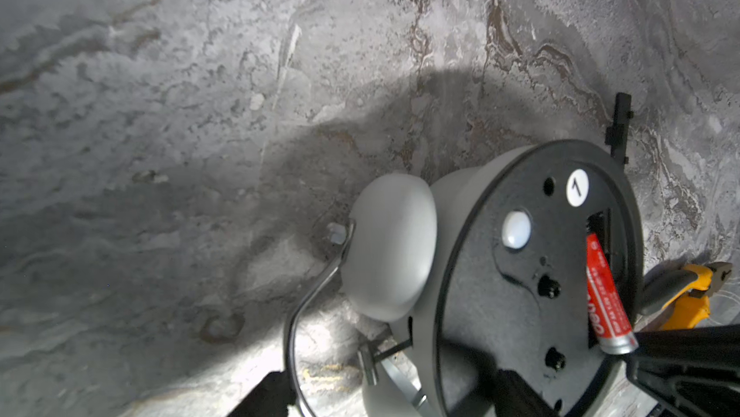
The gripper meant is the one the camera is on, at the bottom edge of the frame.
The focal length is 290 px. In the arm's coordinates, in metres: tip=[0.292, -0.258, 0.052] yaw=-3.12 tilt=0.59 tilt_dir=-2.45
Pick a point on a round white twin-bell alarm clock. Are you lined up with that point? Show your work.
Round white twin-bell alarm clock: pixel (490, 293)
Spot straight below the gripper: (352, 335)
Offset right in the image ≈ 0.027 m
Offset up in the image ≈ 0.030 m
Image right, in the arm's axes = (cos(yaw), sin(yaw)) = (cos(-3.12), sin(-3.12)) = (-1.000, -0.022)
Image up, in the arm's axes = (-sin(yaw), cos(yaw)) = (0.022, -1.000)
Move = offset right × image right + offset up × image up = 0.027 × (-1.000, -0.022) + 0.030 × (0.022, -1.000) = (-0.026, -0.031) m
New position = tip + move = (0.292, -0.258) + (-0.026, -0.031) = (0.266, -0.289) m
Length of the move = √((-0.026)² + (-0.031)²) = 0.040 m
Lined up (within 0.02 m)? 0.040 ≥ 0.02, so no
